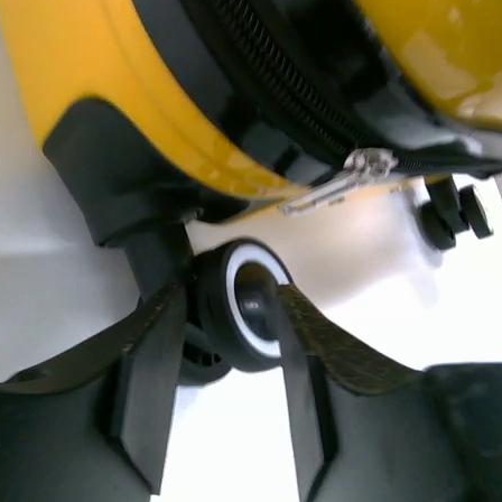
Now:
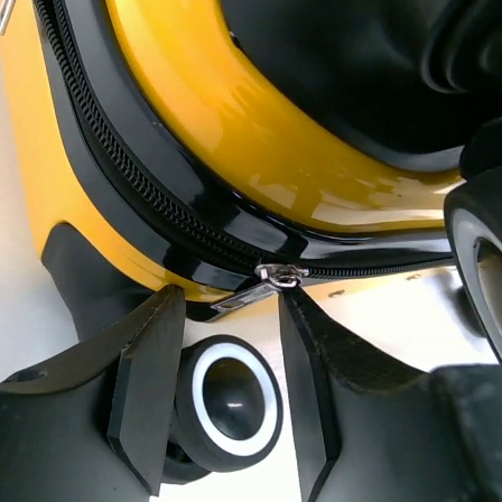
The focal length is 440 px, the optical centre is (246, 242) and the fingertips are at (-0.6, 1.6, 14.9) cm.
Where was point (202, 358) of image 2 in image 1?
[231, 260]
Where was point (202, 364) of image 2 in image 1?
[232, 267]
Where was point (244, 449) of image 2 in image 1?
[269, 350]
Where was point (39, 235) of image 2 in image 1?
[43, 112]
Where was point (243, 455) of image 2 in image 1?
[268, 355]
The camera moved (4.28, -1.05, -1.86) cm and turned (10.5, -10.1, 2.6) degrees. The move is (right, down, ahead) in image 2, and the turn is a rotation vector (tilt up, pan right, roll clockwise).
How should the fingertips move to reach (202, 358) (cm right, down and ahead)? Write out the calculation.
Match in image 1: (231, 260)
Lens distortion: small
Without the rotation = (231, 260) rotated by (-10.5, 10.1, -2.6) degrees = (313, 342)
Shift in x = 313 - 202 = 111 px
Pixels from centre = 313 - 246 = 67 px
Depth = (focal length · move right - pixels from centre · move ahead) / shift = (440 · 4.28 - 67 · (-1.86)) / 111 = (1883.2 - (-124.62)) / 111 = 2007.82 / 111 = 18.1 cm
Right of the camera = (x - centre x) · depth / focal length = (202 - 246) · 18.1 / 440 = -1.8 cm
Down from the camera = (y - centre y) · depth / focal length = (358 - 242) · 18.1 / 440 = 4.8 cm
Offset = (right, down, depth) - fingertips = (-1.8, 4.8, 18.1) - (-0.6, 1.6, 14.9) = (-1.2, 3.2, 3.2) cm
Between the fingers? no
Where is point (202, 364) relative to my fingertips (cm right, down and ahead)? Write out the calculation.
Match in image 1: (232, 267)
Lens distortion: small
Without the rotation = (232, 267) rotated by (-10.5, 10.1, -2.6) degrees = (314, 349)
Shift in x = 314 - 202 = 112 px
Pixels from centre = 314 - 246 = 68 px
Depth = (focal length · move right - pixels from centre · move ahead) / shift = (440 · 4.28 - 68 · (-1.86)) / 112 = (1883.2 - (-126.48)) / 112 = 2009.68 / 112 = 17.9 cm
Right of the camera = (x - centre x) · depth / focal length = (202 - 246) · 17.9 / 440 = -1.8 cm
Down from the camera = (y - centre y) · depth / focal length = (364 - 242) · 17.9 / 440 = 5.0 cm
Offset = (right, down, depth) - fingertips = (-1.8, 5.0, 17.9) - (-0.6, 1.6, 14.9) = (-1.2, 3.4, 3.0) cm
Between the fingers? no
